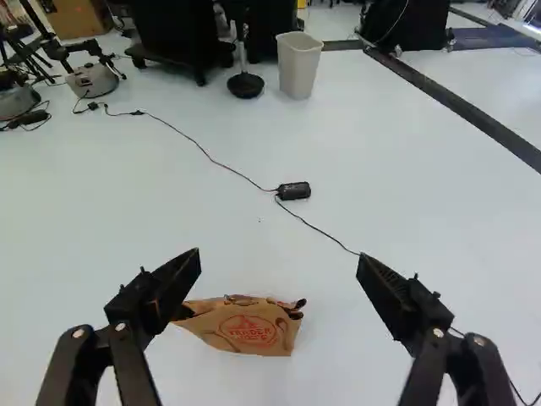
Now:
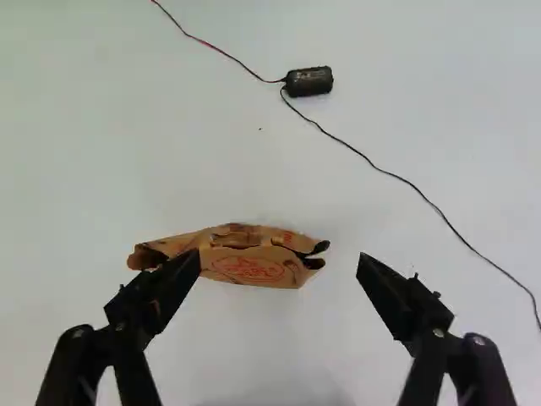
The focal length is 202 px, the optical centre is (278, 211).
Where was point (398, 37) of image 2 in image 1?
[353, 163]
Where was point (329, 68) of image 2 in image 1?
[307, 183]
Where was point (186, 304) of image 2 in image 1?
[186, 373]
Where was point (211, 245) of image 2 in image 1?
[224, 303]
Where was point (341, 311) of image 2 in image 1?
[329, 380]
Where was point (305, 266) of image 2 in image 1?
[291, 318]
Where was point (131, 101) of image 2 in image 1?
[167, 201]
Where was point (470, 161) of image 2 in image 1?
[417, 244]
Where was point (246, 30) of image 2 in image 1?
[252, 159]
